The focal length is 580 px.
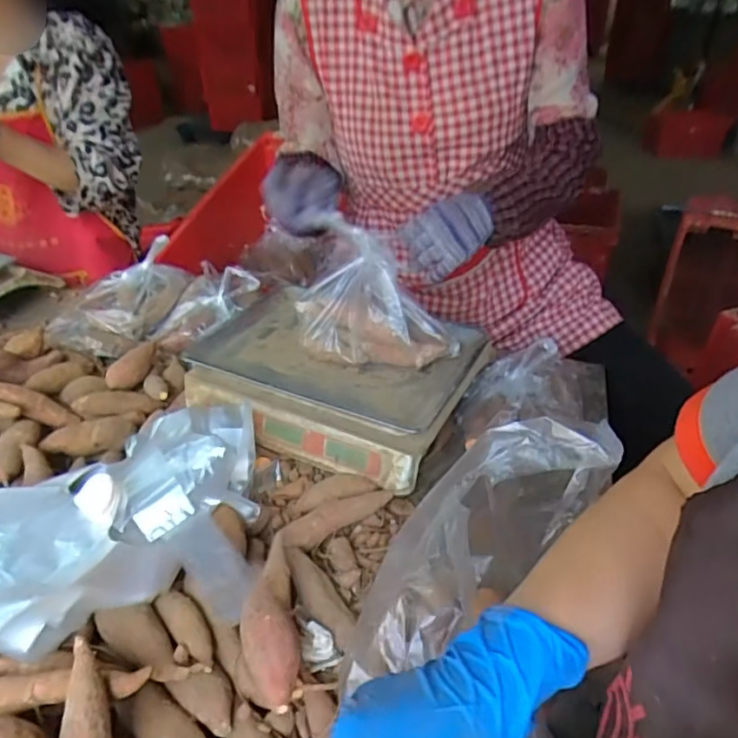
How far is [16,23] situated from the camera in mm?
1169

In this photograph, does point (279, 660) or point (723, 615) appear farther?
point (279, 660)

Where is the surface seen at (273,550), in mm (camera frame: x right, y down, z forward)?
(-87, 165, 527)

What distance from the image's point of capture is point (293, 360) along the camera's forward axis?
0.77 meters

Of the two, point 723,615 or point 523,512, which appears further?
point 523,512

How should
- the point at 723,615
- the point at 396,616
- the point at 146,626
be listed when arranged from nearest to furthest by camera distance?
1. the point at 723,615
2. the point at 396,616
3. the point at 146,626

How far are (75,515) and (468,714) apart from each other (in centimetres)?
39.4

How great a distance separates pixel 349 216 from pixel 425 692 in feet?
2.73

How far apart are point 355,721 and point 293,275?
48.16 inches

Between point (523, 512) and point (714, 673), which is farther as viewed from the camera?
point (523, 512)

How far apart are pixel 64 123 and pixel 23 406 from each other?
62.1 centimetres

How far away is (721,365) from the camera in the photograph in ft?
5.22

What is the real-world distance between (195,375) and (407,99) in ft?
1.60

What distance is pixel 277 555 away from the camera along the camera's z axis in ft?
1.72

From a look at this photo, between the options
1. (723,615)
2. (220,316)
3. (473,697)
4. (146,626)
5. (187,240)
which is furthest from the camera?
(187,240)

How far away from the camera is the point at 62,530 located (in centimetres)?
50.8

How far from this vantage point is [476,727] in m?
0.28

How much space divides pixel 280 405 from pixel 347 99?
0.48m

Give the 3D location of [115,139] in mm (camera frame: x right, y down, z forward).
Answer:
(-475, -431, 1091)

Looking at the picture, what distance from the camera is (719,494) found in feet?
0.79

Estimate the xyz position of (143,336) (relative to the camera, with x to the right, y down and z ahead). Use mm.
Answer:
(-358, -52, 923)

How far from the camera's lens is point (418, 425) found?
0.64 meters

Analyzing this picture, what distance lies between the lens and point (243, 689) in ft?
1.47
